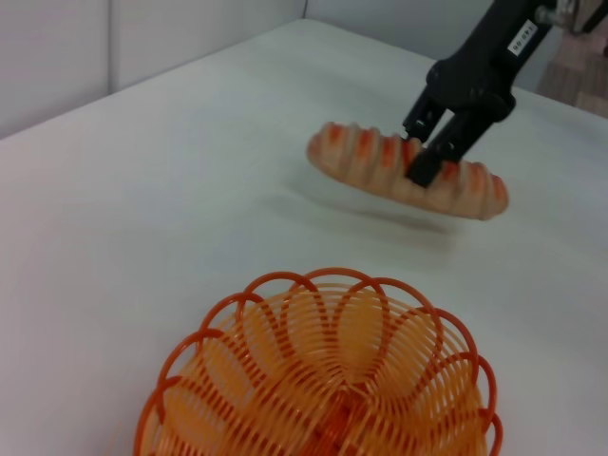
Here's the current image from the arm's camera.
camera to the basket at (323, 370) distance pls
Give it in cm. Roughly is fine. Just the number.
28
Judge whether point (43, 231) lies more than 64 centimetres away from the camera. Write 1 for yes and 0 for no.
0
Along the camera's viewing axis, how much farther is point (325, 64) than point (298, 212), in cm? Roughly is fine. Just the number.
25
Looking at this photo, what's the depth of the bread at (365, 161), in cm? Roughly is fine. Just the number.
38
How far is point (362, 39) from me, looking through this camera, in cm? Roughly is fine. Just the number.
76
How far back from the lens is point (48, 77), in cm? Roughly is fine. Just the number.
43
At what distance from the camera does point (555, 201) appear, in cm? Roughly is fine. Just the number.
50
